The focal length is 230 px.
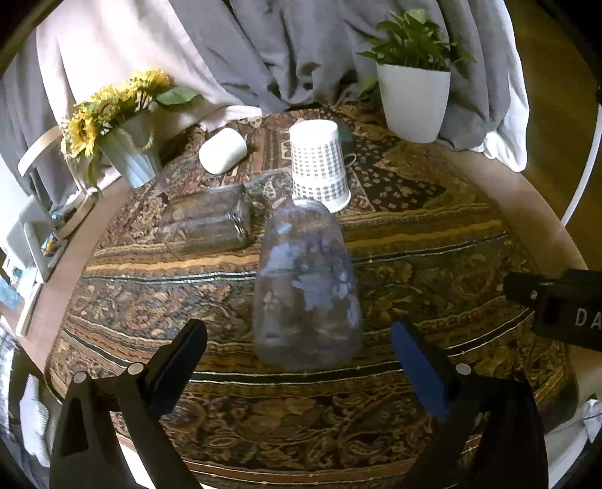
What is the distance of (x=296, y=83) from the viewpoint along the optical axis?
15.79 inches

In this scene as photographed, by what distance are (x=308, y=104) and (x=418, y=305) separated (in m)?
0.49

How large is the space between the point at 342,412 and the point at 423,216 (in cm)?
21.5

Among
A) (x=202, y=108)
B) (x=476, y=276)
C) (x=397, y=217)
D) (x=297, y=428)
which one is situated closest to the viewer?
(x=297, y=428)

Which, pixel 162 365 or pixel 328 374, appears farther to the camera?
pixel 328 374

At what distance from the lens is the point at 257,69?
34.9 centimetres

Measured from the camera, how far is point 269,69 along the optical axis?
1.173 feet

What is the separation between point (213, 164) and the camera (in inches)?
13.04

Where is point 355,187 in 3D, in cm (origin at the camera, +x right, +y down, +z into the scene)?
(7.0, -8.6, 28.1)

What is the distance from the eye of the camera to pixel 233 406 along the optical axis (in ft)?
0.45

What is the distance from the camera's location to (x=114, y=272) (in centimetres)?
25.7

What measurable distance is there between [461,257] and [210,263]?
26.1 centimetres

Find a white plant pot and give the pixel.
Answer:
[414,99]

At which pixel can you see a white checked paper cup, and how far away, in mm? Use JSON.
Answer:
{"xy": [320, 165], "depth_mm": 213}

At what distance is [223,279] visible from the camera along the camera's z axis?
213 millimetres

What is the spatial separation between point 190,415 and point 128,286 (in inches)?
7.40

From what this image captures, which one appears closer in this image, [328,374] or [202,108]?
[328,374]

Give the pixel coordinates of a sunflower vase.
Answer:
[120, 124]

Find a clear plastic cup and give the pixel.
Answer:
[306, 290]

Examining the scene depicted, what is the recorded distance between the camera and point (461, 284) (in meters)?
0.18

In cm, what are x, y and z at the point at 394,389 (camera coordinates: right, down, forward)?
(6.5, 9.4, 13.1)

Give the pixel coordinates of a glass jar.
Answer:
(204, 222)
